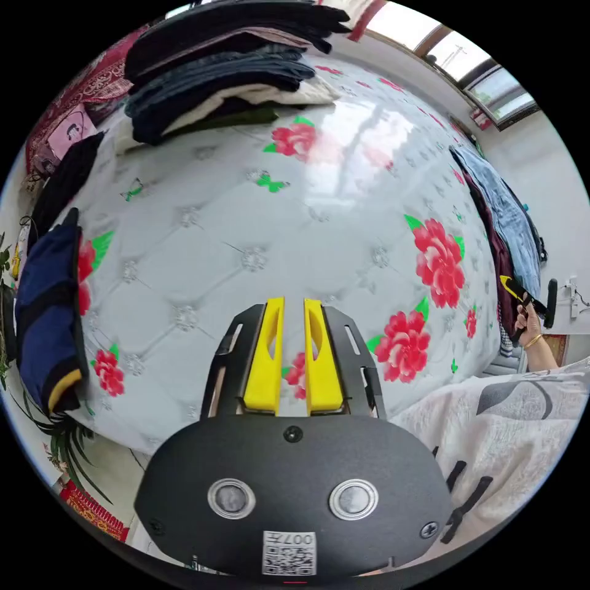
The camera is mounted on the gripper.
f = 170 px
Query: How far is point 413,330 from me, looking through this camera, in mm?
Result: ~261 mm
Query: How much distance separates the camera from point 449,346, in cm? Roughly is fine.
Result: ~28 cm
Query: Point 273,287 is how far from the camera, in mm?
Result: ~223 mm
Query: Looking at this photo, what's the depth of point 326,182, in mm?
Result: ~244 mm
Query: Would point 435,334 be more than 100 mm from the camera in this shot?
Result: yes
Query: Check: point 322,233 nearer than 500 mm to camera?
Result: yes
